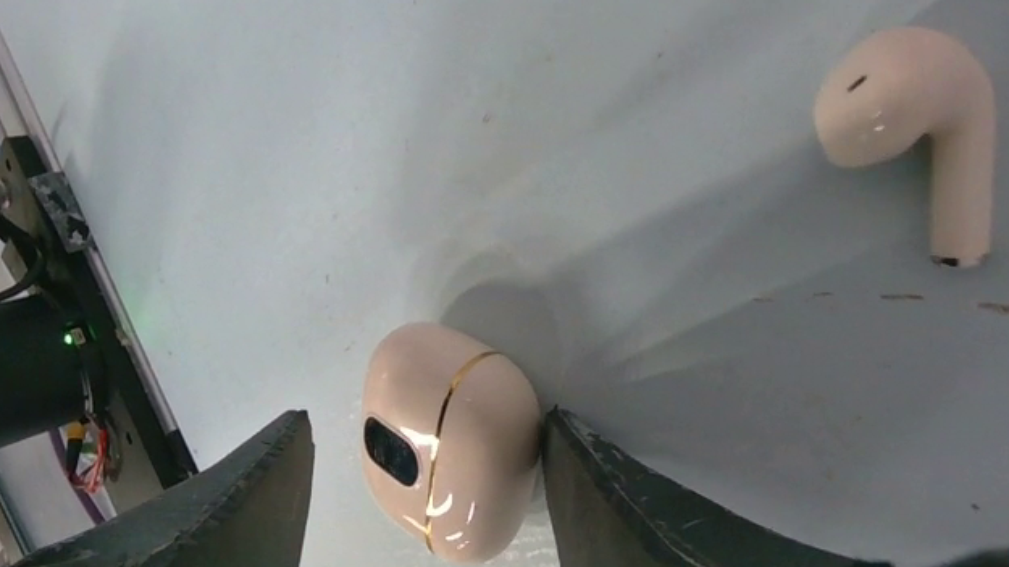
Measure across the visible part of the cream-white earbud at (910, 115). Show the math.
Physical size ≈ 2.5 cm
Opposite edges: (848, 55), (992, 195)
Size in pixels = √((992 - 848)² + (195 - 55)²) = 201 px
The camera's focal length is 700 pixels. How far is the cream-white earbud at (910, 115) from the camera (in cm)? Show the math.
Distance = focal length · physical size / size in pixels = 700 · 2.5 / 201 = 8.7 cm
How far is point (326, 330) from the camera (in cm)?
20.0
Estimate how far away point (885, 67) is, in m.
0.08
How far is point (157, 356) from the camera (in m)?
0.29
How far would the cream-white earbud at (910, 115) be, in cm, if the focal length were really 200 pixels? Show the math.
Distance = focal length · physical size / size in pixels = 200 · 2.5 / 201 = 2.5 cm
